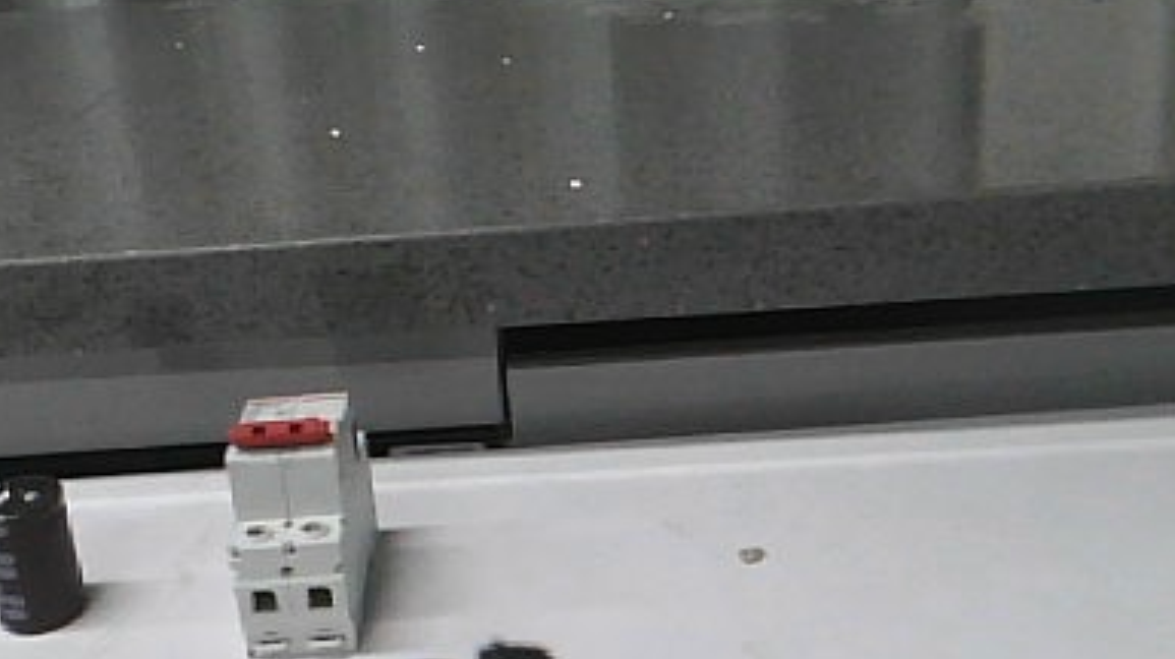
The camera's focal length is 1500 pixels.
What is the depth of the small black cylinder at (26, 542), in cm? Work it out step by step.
Physical size ≈ 5.2 cm
Edge pixels: (9, 479), (50, 629)
Size in pixels = sqrt((50 - 9)^2 + (629 - 479)^2) = 156 px
Distance = focal length * physical size / size in pixels = 1500 * 5.2 / 156 = 50.0 cm
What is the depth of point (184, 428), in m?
0.601
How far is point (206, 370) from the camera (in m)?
0.588
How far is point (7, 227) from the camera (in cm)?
60.2
